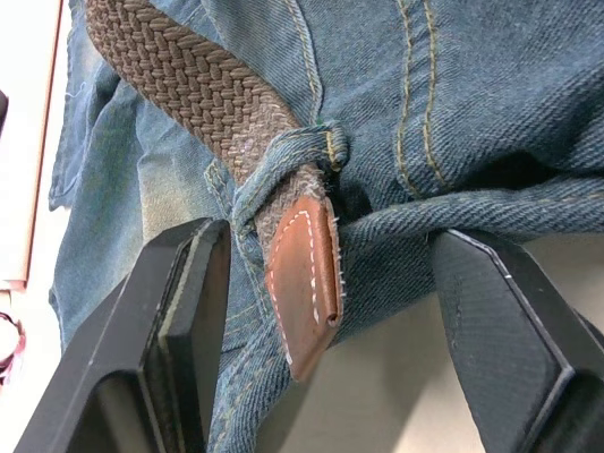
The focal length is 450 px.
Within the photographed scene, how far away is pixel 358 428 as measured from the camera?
13.0 centimetres

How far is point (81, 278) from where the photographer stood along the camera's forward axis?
0.986ft

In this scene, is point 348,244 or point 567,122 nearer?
point 567,122

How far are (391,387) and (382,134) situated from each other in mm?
70

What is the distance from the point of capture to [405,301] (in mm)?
113

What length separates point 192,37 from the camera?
0.435 ft

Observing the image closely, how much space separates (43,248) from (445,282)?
0.454 m

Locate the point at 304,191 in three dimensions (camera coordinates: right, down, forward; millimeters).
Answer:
(0, -8, 99)

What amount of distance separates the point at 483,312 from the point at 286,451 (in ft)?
0.334

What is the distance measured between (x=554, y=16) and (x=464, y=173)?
3.4 centimetres

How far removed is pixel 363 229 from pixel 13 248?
479 millimetres

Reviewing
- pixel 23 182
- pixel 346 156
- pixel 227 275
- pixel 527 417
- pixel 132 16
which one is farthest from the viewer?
pixel 23 182

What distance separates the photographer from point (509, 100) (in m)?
0.082

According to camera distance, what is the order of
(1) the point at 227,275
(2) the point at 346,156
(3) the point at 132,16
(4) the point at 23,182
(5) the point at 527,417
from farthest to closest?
1. (4) the point at 23,182
2. (3) the point at 132,16
3. (2) the point at 346,156
4. (1) the point at 227,275
5. (5) the point at 527,417

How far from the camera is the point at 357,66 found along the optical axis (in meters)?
0.123

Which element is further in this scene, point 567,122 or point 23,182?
point 23,182

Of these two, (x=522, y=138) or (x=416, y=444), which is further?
(x=416, y=444)

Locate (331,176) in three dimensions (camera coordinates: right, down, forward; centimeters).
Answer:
(0.7, -1.2, 10.9)

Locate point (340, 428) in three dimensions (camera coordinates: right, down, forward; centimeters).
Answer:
(1.1, 6.2, 13.4)

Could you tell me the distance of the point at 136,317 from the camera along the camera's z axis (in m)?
0.061

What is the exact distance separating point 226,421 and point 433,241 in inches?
3.24

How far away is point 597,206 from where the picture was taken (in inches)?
2.99

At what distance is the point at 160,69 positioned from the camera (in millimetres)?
136
